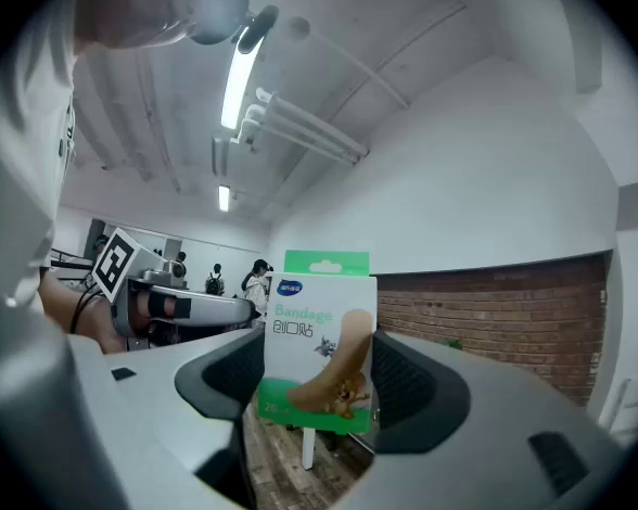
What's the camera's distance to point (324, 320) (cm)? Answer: 9.3 centimetres
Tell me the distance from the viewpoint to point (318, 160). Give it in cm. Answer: 240.6 centimetres
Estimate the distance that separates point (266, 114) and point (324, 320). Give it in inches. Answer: 74.9 inches
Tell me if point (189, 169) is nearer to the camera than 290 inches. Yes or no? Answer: yes
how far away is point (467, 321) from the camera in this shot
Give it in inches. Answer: 31.0 inches
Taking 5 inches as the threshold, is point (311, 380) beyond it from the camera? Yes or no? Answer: no
